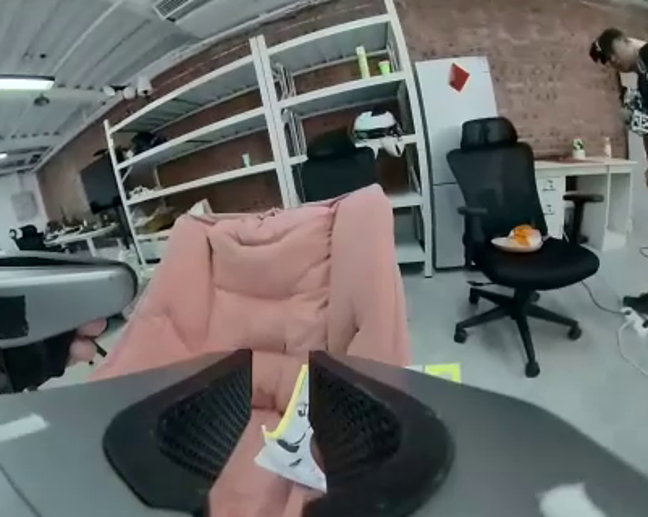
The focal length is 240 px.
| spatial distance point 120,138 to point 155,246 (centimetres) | 152.7 |
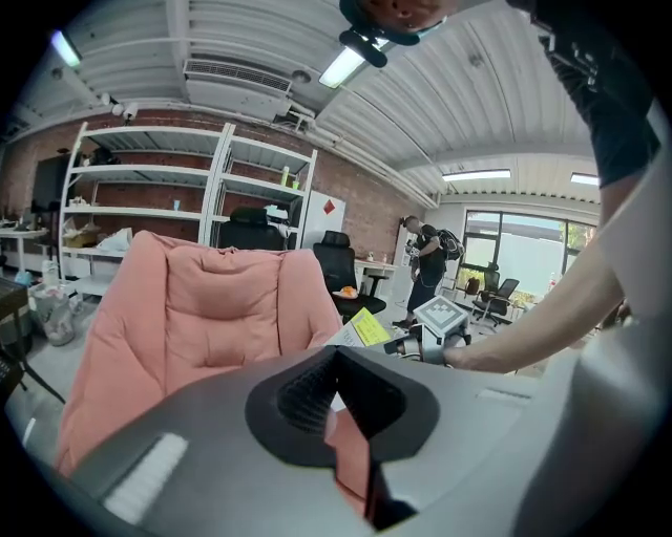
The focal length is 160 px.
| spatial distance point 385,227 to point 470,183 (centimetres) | 222.7 |
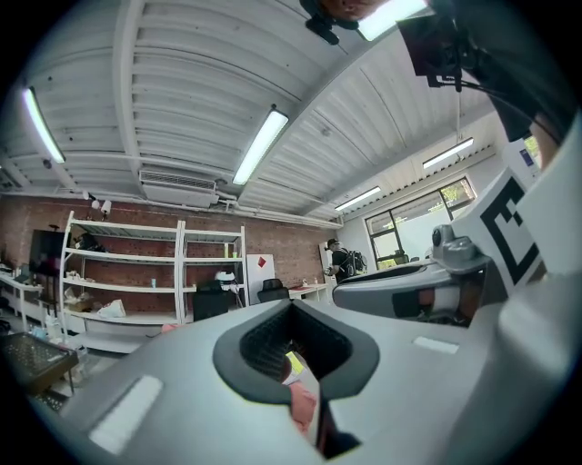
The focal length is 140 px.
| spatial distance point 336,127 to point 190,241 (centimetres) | 301.8 |
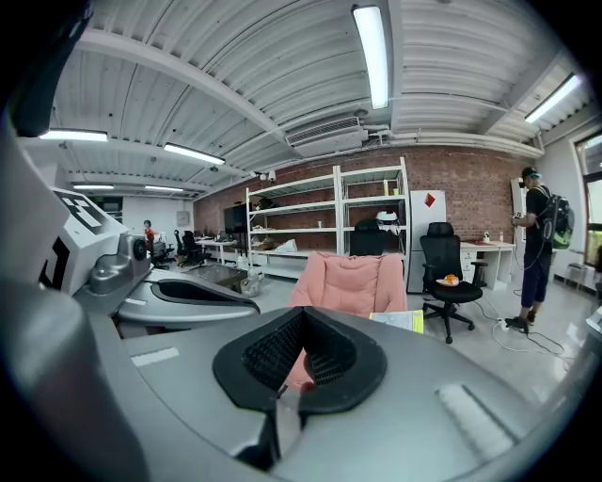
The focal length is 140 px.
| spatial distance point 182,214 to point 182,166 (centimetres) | 316.7 |
